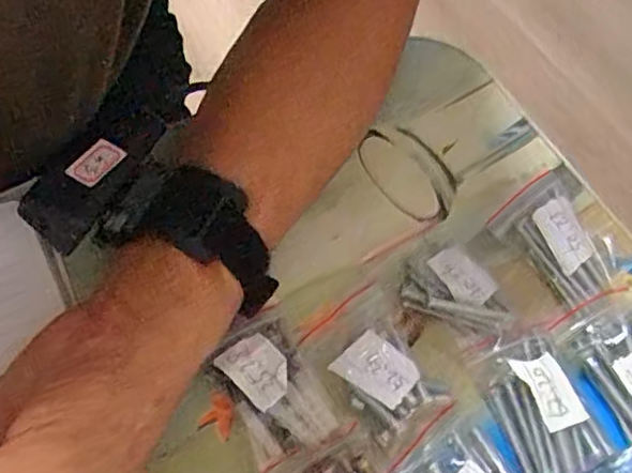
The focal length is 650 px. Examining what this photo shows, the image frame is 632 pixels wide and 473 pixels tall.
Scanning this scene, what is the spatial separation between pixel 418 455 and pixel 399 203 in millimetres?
124

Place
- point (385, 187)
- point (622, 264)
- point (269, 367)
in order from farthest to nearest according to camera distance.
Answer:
1. point (385, 187)
2. point (622, 264)
3. point (269, 367)

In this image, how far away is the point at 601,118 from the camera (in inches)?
41.01

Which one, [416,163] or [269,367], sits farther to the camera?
[416,163]

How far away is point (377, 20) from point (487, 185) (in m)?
0.101

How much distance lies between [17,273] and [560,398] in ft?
0.801

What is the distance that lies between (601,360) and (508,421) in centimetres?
4.9

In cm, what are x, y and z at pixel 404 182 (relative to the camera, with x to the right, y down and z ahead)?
(4.6, -2.8, 33.5)

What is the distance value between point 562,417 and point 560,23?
3.286ft

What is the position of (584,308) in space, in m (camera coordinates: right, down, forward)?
(0.122, 0.033, 0.294)

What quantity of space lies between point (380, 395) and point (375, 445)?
21 millimetres

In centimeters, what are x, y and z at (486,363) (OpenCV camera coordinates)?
(7.4, 5.5, 28.1)

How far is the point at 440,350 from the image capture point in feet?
0.966

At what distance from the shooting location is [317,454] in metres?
0.261

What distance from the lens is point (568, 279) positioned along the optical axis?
0.985ft

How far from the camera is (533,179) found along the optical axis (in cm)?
32.9

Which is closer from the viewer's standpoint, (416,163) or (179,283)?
(179,283)

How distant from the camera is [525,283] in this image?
0.302m

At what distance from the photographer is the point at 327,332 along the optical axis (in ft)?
0.952

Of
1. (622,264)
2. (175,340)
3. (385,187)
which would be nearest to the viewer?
(175,340)

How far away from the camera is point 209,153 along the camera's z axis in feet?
0.932

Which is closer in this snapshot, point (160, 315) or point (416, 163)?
point (160, 315)

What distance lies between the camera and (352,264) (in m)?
0.311
